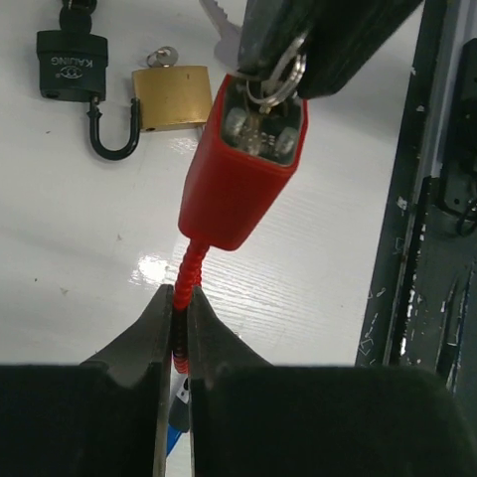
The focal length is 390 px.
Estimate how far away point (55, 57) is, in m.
0.30
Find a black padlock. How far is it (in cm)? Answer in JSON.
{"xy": [74, 59], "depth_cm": 30.6}
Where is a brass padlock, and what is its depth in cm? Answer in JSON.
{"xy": [173, 93], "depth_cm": 32.7}
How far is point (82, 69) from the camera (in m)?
0.31
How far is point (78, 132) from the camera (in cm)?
32.6
